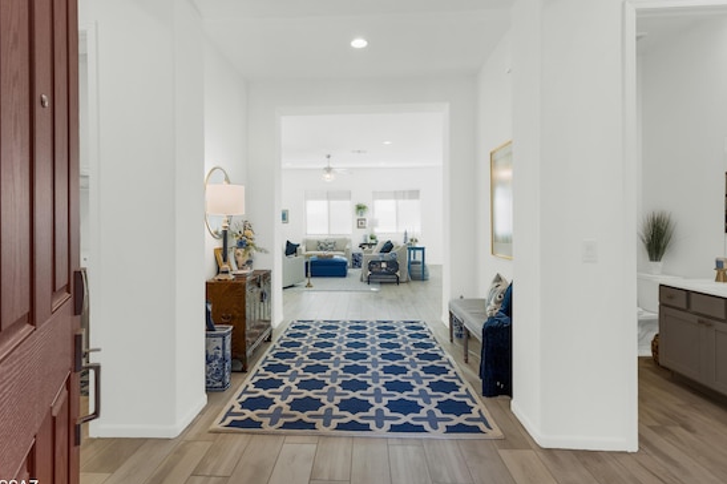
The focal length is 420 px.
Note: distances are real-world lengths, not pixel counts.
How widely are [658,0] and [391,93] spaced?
2.75 m

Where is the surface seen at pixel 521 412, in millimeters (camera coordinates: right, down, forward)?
(980, 1060, 2671)

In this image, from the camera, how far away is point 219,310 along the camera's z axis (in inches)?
138

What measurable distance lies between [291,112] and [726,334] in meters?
4.39

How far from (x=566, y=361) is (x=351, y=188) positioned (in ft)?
31.8

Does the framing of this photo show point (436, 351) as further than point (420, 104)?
No

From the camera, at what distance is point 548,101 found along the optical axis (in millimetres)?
2345

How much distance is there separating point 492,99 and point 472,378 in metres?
2.60

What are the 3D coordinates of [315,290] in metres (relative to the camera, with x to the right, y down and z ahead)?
(-0.88, 0.87, 7.60)

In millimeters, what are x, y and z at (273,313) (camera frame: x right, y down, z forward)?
(-1064, 827, 4882)

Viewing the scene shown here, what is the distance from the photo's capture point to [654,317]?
3.79m

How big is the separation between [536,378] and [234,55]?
3774 millimetres

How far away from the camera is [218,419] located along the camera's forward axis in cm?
265

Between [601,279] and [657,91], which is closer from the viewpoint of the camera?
[601,279]

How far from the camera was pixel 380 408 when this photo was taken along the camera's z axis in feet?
9.26

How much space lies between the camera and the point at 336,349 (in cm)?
410

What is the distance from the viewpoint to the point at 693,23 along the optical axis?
3502 millimetres

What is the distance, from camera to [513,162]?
279 cm

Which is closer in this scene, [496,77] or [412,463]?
[412,463]

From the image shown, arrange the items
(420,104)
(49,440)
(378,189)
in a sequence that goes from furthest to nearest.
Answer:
(378,189)
(420,104)
(49,440)

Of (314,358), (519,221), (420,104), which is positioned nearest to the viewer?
(519,221)

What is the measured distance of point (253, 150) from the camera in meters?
4.78

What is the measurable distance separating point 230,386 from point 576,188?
2.74m
